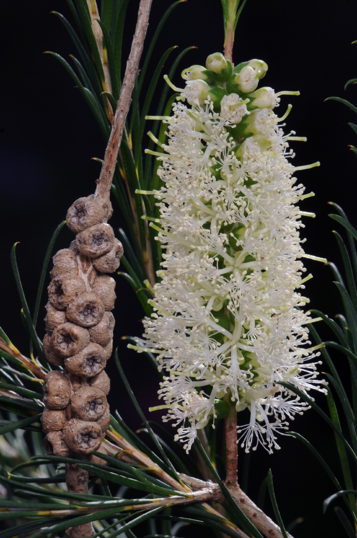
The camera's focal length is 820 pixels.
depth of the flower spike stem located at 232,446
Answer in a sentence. The camera is separated from the flower spike stem located at 232,446 by 11.8 centimeters.
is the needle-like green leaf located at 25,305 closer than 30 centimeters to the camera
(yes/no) yes
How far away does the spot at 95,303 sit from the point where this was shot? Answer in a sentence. Looking through the camera, the spot at 95,303 is about 10.5 centimeters away.
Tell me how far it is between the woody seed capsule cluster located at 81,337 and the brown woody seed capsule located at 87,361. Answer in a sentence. The vector from the woody seed capsule cluster located at 81,337 to the brown woody seed capsule located at 87,361 has a length of 0.3 centimeters.
